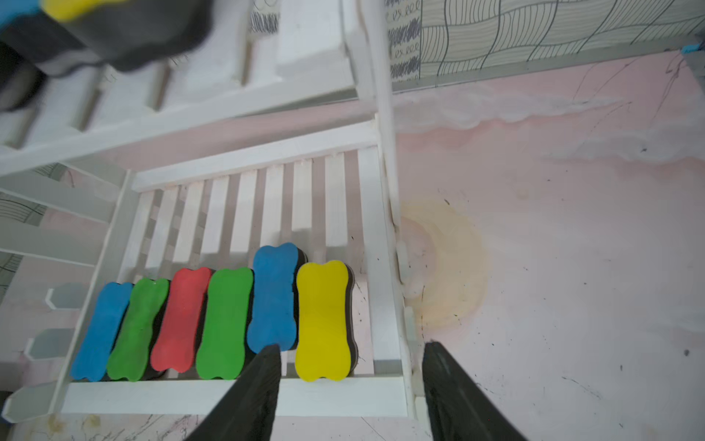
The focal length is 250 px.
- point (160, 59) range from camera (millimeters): 78
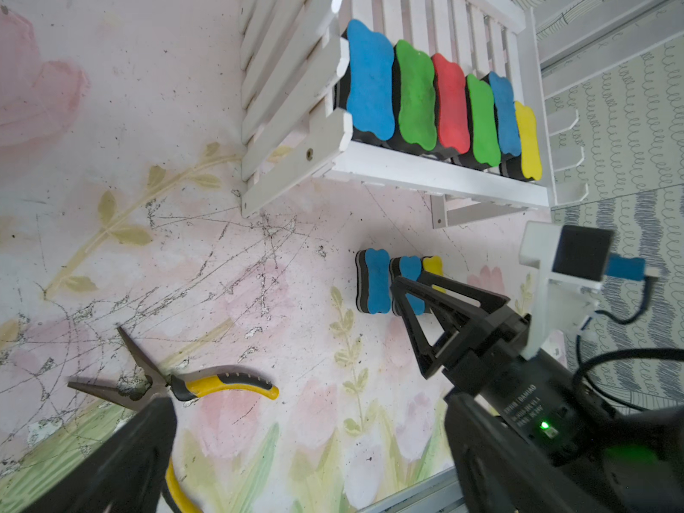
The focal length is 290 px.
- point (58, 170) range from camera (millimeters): 196
